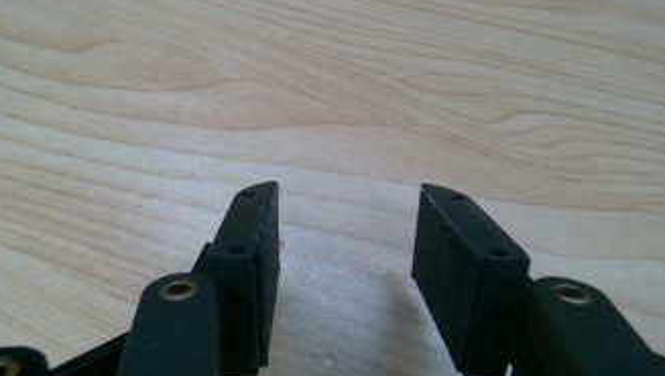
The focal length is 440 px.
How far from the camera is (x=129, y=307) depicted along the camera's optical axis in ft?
0.357

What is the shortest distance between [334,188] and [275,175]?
18 millimetres

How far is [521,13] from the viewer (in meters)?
0.188

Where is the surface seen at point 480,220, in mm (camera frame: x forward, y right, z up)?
(83, 27, -6)

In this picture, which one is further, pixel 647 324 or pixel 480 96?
pixel 480 96

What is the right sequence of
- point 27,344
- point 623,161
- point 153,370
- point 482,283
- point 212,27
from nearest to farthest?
point 153,370
point 482,283
point 27,344
point 623,161
point 212,27

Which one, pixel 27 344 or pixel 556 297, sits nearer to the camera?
pixel 556 297

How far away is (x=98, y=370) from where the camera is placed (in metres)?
0.061

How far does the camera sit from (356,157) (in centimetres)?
14.0

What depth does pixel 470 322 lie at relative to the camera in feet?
0.240

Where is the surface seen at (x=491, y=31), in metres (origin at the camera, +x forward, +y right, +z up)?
(0.180, 0.063, 0.062)

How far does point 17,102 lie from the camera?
0.146 meters

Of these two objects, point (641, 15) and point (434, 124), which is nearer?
point (434, 124)

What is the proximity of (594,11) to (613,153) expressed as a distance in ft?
0.261

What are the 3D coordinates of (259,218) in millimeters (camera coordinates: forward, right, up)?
(83, -14, -6)

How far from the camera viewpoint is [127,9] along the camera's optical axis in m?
0.178

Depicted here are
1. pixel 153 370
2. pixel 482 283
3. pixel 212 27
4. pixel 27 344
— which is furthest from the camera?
pixel 212 27

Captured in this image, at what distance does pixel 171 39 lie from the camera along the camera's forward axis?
0.552 ft

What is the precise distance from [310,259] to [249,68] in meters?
0.079

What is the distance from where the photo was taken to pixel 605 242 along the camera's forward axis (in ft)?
0.420

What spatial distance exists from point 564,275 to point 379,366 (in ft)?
0.189

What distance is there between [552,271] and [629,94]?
0.084 meters

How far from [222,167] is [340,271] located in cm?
4.9
